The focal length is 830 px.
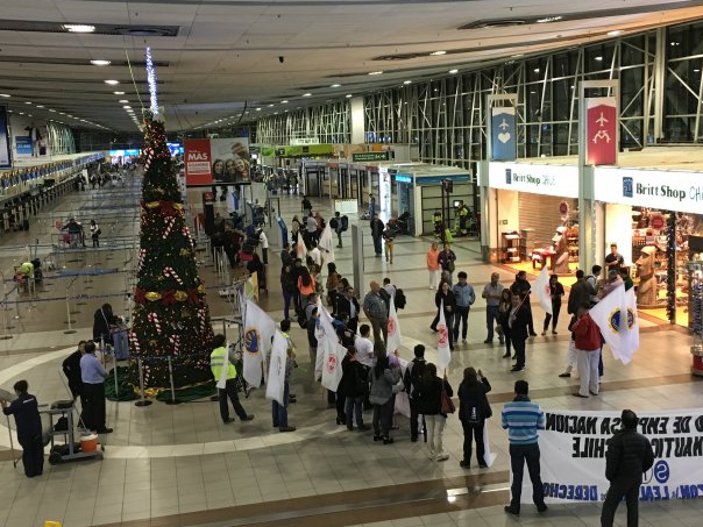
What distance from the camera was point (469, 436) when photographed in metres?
9.16

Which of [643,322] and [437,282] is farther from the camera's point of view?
[437,282]

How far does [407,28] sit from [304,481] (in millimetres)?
11717

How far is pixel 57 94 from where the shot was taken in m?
37.3

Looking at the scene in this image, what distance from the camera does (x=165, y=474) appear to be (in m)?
9.71

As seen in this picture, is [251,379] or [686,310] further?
[686,310]

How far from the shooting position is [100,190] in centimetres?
5537

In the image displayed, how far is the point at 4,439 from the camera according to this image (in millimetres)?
11211

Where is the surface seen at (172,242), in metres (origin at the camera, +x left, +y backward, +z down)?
(2.83, -13.07, -0.33)

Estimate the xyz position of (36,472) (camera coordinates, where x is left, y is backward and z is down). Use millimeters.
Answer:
(3759, -9824, 2501)

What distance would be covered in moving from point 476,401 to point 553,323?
7.25m

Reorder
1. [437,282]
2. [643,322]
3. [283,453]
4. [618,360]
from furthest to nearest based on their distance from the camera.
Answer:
[437,282], [643,322], [618,360], [283,453]

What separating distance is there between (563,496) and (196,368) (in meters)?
6.85

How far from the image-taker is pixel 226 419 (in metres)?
11.5

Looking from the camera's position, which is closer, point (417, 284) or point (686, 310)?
point (686, 310)

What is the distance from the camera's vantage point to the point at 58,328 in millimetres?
18447

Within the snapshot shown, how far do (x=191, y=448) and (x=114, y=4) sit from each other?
6.92 m

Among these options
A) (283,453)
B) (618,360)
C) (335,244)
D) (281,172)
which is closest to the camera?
(283,453)

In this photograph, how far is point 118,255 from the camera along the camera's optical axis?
31.1m

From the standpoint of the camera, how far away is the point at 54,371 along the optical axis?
575 inches

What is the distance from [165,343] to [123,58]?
36.5ft

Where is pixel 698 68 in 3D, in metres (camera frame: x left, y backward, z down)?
(-9.55, -22.87, -5.38)

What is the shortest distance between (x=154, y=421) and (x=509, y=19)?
11027 millimetres
